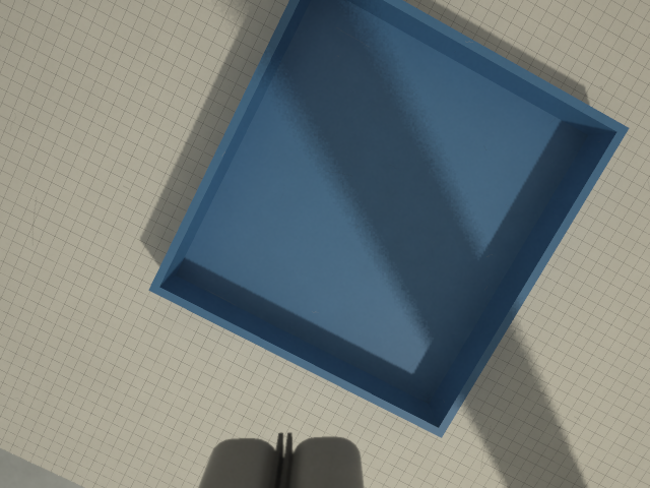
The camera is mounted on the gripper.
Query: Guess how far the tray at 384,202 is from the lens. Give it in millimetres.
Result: 339mm.
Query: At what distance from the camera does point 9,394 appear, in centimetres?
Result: Its depth is about 36.4cm.
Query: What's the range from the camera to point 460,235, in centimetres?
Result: About 34.1cm.
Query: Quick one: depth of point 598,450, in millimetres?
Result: That's 368mm.
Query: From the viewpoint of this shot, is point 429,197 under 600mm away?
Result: yes
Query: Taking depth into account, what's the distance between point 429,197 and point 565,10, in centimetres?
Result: 14.5cm or so.
